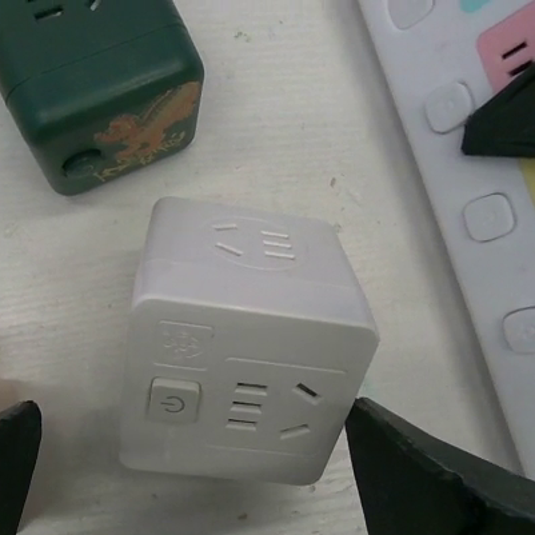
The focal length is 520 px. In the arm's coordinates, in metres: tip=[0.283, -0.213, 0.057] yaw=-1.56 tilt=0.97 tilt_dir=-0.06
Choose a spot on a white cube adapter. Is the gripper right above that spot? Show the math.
White cube adapter: pixel (248, 347)
Going straight down, the gripper lands at: (194, 410)
Gap right in the image ≈ 0.010 m
Gap up in the image ≈ 0.016 m
Image right, in the arm's axes = (cos(yaw), sin(yaw)) = (cos(-1.56), sin(-1.56)) = (0.011, -1.000)
Image up, in the arm's axes = (-sin(yaw), cos(yaw)) = (1.000, 0.011)
Move = gap right * image right + gap up * image up = 0.010 * (0.011, -1.000) + 0.016 * (1.000, 0.011) = (0.016, -0.010) m
New position = tip + move = (0.283, -0.213) + (0.016, -0.010) = (0.299, -0.223) m
Length of the move = sqrt(0.016^2 + (-0.010)^2) = 0.019 m
Lined up (within 0.02 m)? 0.019 < 0.02, so yes
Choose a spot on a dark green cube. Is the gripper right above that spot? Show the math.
Dark green cube: pixel (88, 80)
Going straight down, the gripper lands at: (194, 410)
Gap right in the image ≈ -0.031 m
Gap up in the image ≈ 0.089 m
Image right, in the arm's axes = (cos(yaw), sin(yaw)) = (cos(-1.56), sin(-1.56)) = (0.011, -1.000)
Image up, in the arm's axes = (-sin(yaw), cos(yaw)) = (1.000, 0.011)
Move = gap right * image right + gap up * image up = -0.031 * (0.011, -1.000) + 0.089 * (1.000, 0.011) = (0.089, 0.032) m
New position = tip + move = (0.283, -0.213) + (0.089, 0.032) = (0.372, -0.181) m
Length of the move = sqrt(0.089^2 + 0.032^2) = 0.095 m
Lined up (within 0.02 m)? 0.095 >= 0.02, so no
